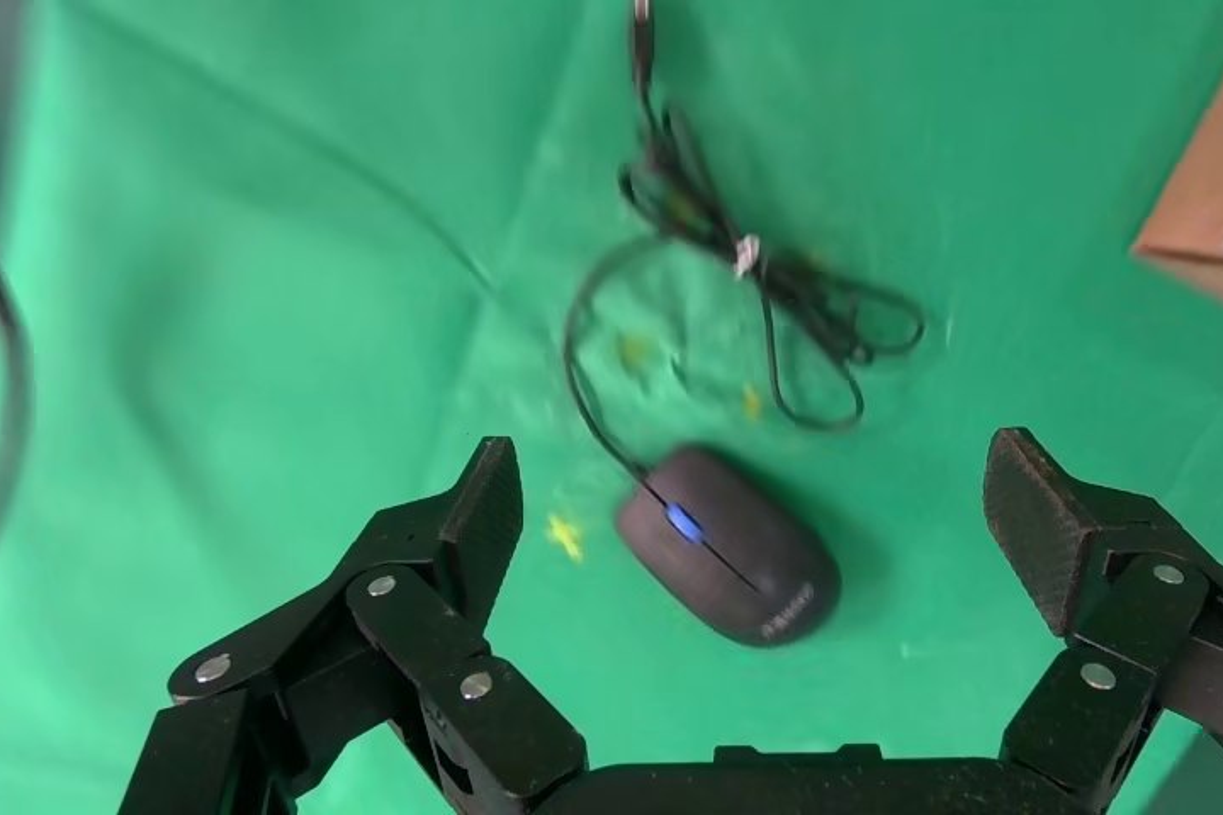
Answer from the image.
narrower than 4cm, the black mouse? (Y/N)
N
